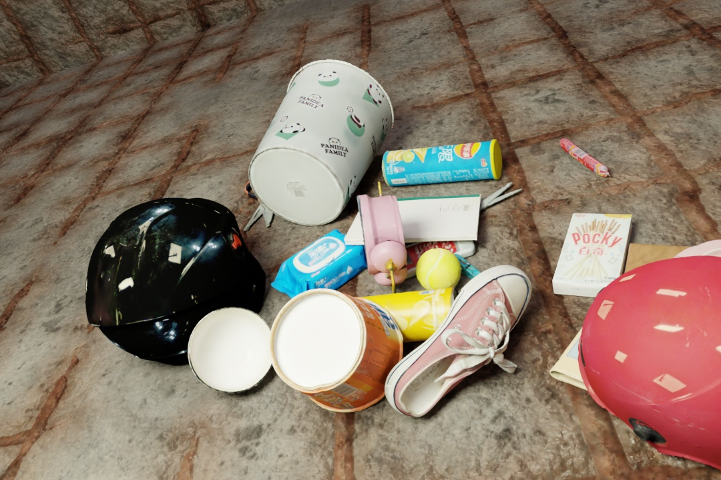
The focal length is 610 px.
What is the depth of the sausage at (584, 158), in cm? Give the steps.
Edges: (559, 140), (609, 176)
Physical size parallel to the image plane ≈ 10.7 cm
Apparent size = sqrt((609 - 559)^2 + (176 - 140)^2) = 62 px
Distance = focal length * physical size / apparent size = 610 * 10.7 / 62 = 105.3 cm
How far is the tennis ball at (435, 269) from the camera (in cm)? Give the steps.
Edges: (415, 269), (461, 269)
Physical size parallel to the image plane ≈ 6.6 cm
Apparent size = 461 - 415 = 46 px
Distance = focal length * physical size / apparent size = 610 * 6.6 / 46 = 87.5 cm
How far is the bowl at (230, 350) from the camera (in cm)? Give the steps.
Edges: (231, 307), (231, 393)
Physical size parallel to the image plane ≈ 12.0 cm
Apparent size = 393 - 307 = 86 px
Distance = focal length * physical size / apparent size = 610 * 12.0 / 86 = 85.1 cm
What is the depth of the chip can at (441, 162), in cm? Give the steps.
Edges: (381, 167), (501, 158)
Physical size parallel to the image plane ≈ 22.1 cm
Apparent size = sqrt((501 - 381)^2 + (167 - 158)^2) = 120 px
Distance = focal length * physical size / apparent size = 610 * 22.1 / 120 = 112.3 cm
